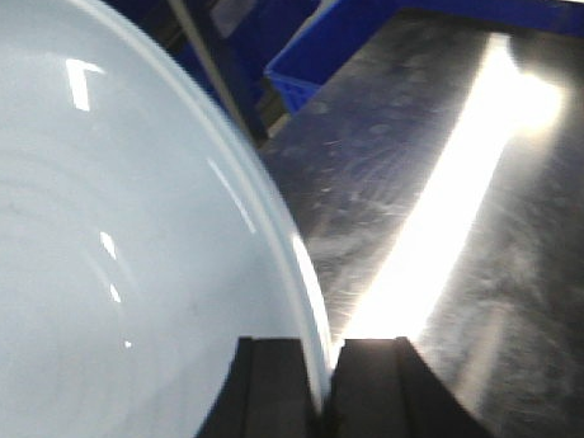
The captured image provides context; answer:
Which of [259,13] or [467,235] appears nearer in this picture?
[467,235]

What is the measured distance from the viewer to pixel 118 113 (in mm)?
136

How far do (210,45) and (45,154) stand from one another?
2.924ft

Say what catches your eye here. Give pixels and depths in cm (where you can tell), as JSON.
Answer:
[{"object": "shelf post", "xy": [188, 33]}, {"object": "glossy pale bluish-white plate", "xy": [56, 309], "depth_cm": 15.5}]

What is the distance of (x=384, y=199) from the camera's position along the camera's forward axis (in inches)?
20.44

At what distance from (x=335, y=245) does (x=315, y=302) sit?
1.282ft

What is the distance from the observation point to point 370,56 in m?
0.670

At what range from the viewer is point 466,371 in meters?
0.394

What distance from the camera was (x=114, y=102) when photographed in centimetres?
13.6

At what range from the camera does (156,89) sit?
0.415 feet

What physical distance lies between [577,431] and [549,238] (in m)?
0.143

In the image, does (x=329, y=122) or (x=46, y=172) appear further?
(x=329, y=122)

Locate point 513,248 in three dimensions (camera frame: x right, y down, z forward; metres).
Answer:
(0.159, 0.021, 0.448)

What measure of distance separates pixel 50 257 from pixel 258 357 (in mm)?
74

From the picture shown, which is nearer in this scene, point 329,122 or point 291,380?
point 291,380

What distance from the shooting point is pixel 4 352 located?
16.0 cm

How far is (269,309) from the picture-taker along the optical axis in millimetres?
127

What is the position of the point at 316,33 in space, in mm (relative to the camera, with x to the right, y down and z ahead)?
(44, -330, 1115)
